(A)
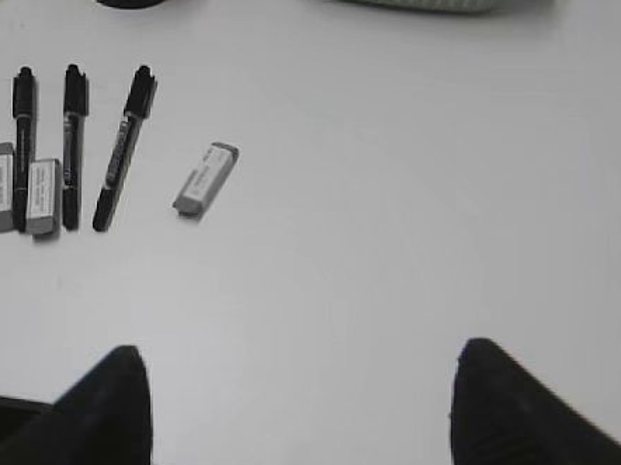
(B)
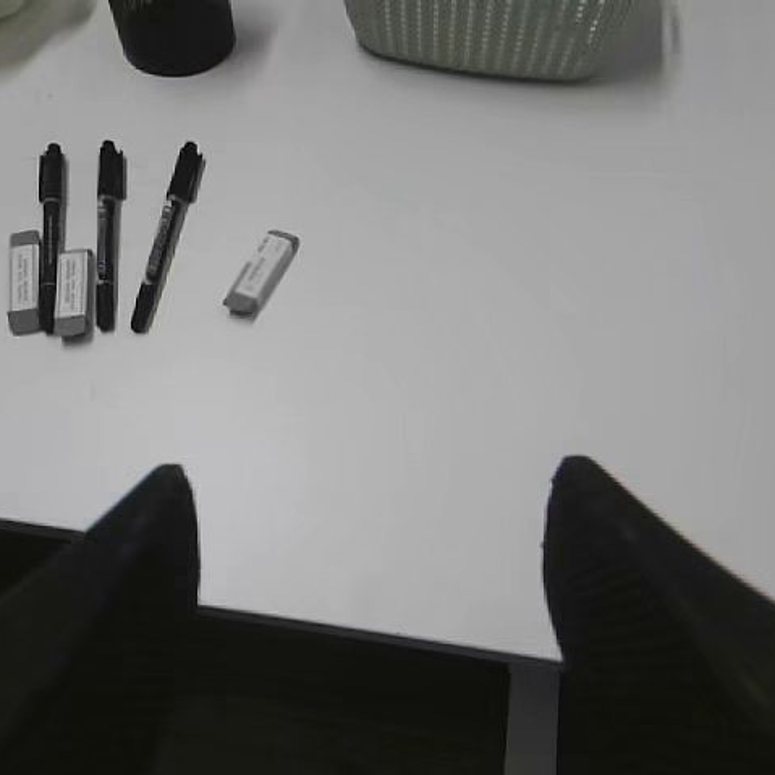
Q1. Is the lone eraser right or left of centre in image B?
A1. left

